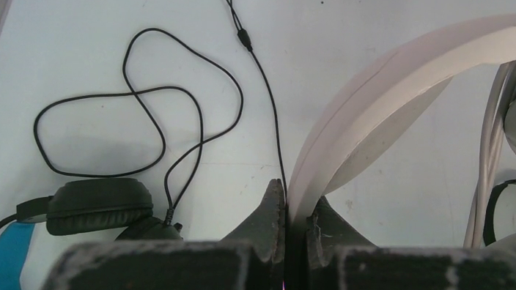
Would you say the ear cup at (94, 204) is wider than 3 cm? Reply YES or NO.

YES.

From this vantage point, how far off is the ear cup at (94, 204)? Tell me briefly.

From the lens, the ear cup at (94, 204) is about 31.1 cm away.

